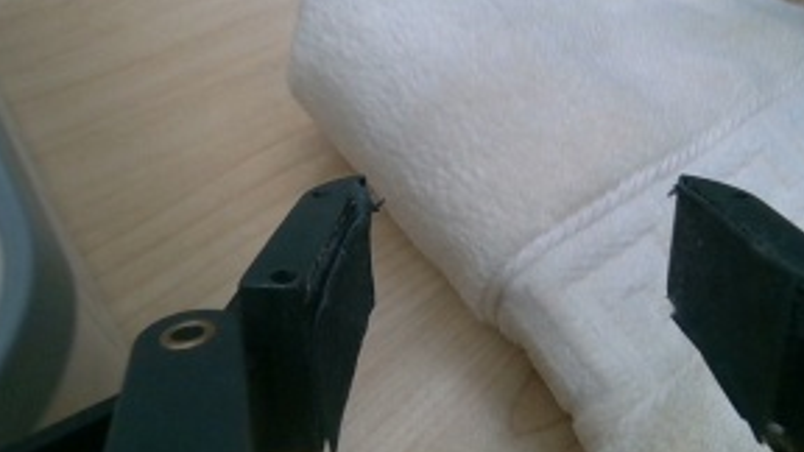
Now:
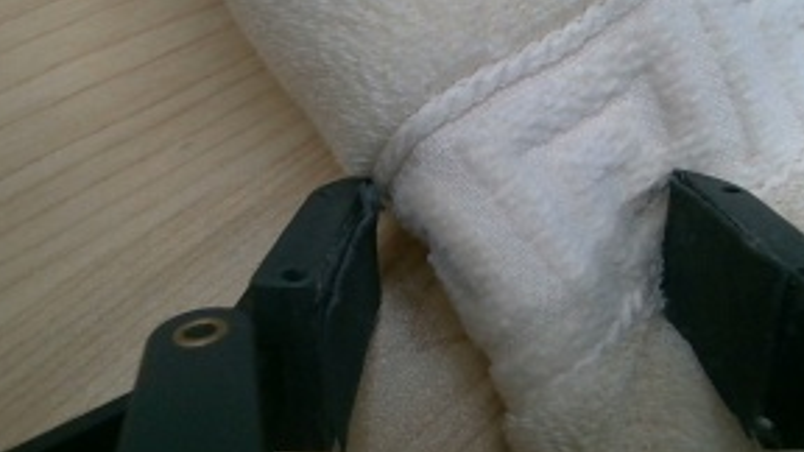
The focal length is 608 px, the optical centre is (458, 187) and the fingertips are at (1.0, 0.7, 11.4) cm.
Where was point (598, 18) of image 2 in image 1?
[612, 200]
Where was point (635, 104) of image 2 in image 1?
[645, 249]
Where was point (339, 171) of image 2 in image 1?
[465, 307]
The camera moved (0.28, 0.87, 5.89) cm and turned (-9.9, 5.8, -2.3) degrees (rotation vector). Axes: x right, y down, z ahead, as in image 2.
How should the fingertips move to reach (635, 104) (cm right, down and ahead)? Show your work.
Match in image 1: (645, 249)
Lens distortion: small
Corrected for the turn = (645, 249) rotated by (9.9, -5.8, 2.3) degrees = (578, 149)
Parallax in x = 578 - 635 = -57 px
Pixels from centre = 578 - 458 = 120 px
Depth = (focal length * move right - pixels from centre * move ahead) / parallax = (608 * 0.28 - 120 * 5.89) / (-57) = (170.24 - 706.8) / (-57) = -536.56 / (-57) = 9.4 cm
Right of the camera = (x - centre x) * depth / focal length = (635 - 458) * 9.4 / 608 = 2.7 cm
Down from the camera = (y - centre y) * depth / focal length = (104 - 187) * 9.4 / 608 = -1.3 cm
From the fingertips = (right, down, depth) - fingertips = (2.7, -1.3, 9.4) - (1.0, 0.7, 11.4) = (1.7, -2.0, -2.0) cm
Between the fingers? no
